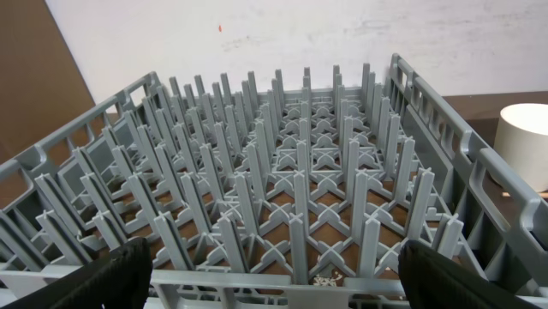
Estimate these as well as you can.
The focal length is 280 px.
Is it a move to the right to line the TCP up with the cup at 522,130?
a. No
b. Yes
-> b
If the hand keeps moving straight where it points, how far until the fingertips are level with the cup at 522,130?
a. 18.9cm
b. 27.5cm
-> a
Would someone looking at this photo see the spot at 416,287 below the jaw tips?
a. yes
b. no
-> a
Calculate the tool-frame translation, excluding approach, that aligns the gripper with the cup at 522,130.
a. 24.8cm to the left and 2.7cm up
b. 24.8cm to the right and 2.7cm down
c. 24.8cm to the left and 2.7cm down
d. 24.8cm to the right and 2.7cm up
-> b
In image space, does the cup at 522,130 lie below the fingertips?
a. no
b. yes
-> a
